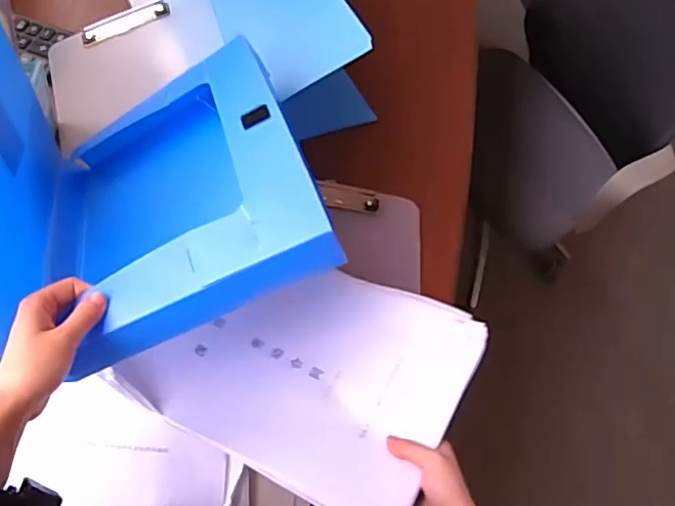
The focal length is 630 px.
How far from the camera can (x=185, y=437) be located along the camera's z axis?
0.577m

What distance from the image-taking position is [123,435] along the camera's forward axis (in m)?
0.556

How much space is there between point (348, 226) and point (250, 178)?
0.266 metres

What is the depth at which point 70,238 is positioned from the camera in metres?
0.590

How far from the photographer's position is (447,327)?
1.946 ft

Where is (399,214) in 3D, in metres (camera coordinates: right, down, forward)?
(0.077, -0.049, 0.770)

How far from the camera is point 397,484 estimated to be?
50.3 cm

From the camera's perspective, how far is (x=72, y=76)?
0.739 m

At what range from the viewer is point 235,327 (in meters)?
0.602

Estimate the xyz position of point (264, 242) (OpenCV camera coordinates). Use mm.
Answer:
(-50, -7, 434)

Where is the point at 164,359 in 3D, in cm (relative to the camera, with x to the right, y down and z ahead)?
(-16.5, 10.1, 58.1)

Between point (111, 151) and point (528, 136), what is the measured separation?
1151mm

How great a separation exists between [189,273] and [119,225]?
22.7 centimetres

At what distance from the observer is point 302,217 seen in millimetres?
438

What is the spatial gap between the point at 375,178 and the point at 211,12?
292 millimetres

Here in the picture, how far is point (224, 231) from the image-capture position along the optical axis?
1.468 feet
